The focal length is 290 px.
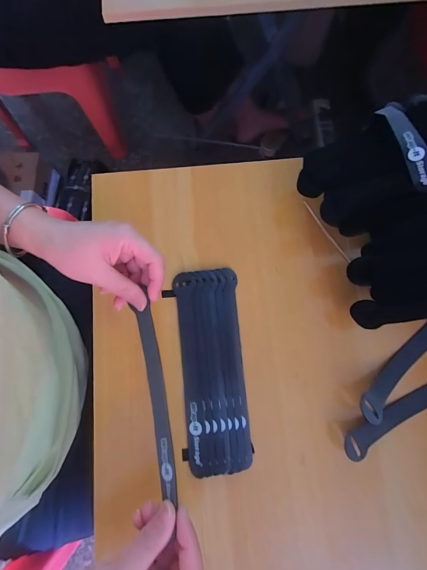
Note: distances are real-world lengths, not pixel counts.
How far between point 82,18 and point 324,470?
36.99 inches

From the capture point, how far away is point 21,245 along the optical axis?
247 millimetres

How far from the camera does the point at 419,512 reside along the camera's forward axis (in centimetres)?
46.0

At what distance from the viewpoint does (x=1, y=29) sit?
0.520m

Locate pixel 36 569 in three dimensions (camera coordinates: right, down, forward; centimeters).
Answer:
(-20.2, 32.1, 34.4)

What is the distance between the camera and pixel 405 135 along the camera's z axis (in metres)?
0.298

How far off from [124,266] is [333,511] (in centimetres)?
53.0

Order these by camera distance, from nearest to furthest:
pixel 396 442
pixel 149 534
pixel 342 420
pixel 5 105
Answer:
pixel 149 534
pixel 342 420
pixel 396 442
pixel 5 105

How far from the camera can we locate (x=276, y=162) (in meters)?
0.361

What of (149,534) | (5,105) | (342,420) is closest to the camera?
(149,534)

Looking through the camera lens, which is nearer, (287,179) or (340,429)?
(340,429)

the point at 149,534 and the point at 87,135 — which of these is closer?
the point at 149,534

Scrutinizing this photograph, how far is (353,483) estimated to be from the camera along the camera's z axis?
529 mm

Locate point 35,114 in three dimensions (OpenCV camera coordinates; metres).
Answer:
(-0.585, -0.559, 0.898)

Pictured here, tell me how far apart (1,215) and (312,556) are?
61.8 centimetres

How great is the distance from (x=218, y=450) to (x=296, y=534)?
0.341 metres

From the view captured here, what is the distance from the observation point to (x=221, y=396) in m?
0.308

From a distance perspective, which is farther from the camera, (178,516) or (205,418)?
(205,418)

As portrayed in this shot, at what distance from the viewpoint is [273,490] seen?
569 millimetres

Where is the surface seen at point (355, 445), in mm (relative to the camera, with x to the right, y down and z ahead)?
(137, 155, 300)

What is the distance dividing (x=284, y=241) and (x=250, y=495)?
1.587 ft

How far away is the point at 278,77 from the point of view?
955mm

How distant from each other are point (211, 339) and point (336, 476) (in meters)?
0.418
